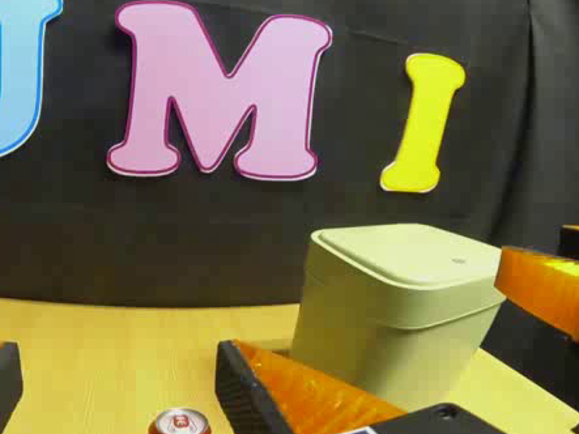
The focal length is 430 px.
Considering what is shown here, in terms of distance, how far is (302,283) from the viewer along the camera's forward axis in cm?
85.9

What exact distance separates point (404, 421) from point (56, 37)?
0.670 meters

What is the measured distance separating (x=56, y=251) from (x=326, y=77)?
58.5cm

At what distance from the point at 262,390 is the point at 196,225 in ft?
2.016

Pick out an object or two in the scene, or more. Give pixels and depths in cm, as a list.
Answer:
- cream desktop bin [397, 307]: 36.1 cm

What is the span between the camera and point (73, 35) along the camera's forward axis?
519mm

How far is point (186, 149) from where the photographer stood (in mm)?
659

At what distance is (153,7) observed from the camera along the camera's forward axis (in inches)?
21.85

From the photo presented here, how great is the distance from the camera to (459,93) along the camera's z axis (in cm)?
84.1

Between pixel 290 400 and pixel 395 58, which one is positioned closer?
pixel 290 400

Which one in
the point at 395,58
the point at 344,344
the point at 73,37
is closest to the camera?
the point at 344,344

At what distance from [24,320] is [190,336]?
0.296 metres

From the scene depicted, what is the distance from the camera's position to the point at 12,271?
0.622 meters

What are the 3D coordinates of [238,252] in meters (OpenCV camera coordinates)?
(-0.092, 0.075, 0.772)

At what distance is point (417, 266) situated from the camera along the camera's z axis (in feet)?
1.297

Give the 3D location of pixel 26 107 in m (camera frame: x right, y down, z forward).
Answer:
(-0.390, -0.187, 0.520)

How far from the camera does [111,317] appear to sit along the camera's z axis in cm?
70.5

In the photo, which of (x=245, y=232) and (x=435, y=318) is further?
(x=245, y=232)
